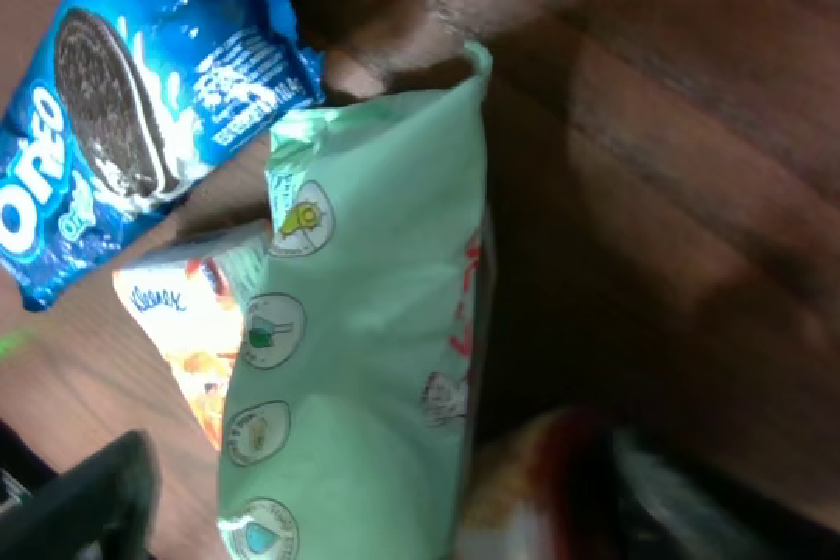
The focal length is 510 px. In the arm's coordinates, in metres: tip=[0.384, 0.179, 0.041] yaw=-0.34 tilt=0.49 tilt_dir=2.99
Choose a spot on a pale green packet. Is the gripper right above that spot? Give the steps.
Pale green packet: at (349, 386)
Spot straight below the gripper: (358, 463)
Error right in the image ≈ -0.001 m
Error up in the image ≈ 0.021 m
Image right, in the arm's axes = (cos(yaw), sin(yaw)) = (cos(-0.34), sin(-0.34)) = (0.943, -0.333)
Image up, in the arm's axes = (-sin(yaw), cos(yaw)) = (0.333, 0.943)
Move = error right × image right + error up × image up = -0.001 × (0.943, -0.333) + 0.021 × (0.333, 0.943) = (0.006, 0.020) m
New position = tip + move = (0.384, 0.179) + (0.006, 0.020) = (0.390, 0.199) m
Distance to move = √(0.006² + 0.020²) = 0.021 m
Lined up (within 0.02 m)? 0.021 ≥ 0.02, so no
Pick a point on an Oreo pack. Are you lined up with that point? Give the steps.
Oreo pack: at (165, 77)
Spot straight below the gripper: (358, 463)
Error right in the image ≈ -0.062 m
Error up in the image ≈ 0.061 m
Image right, in the arm's axes = (cos(yaw), sin(yaw)) = (cos(-0.34), sin(-0.34)) = (0.943, -0.333)
Image up, in the arm's axes = (-sin(yaw), cos(yaw)) = (0.333, 0.943)
Move = error right × image right + error up × image up = -0.062 × (0.943, -0.333) + 0.061 × (0.333, 0.943) = (-0.038, 0.078) m
New position = tip + move = (0.384, 0.179) + (-0.038, 0.078) = (0.346, 0.257) m
Distance to move = √((-0.038)² + 0.078²) = 0.087 m
Lined up (within 0.02 m)? 0.087 ≥ 0.02, so no
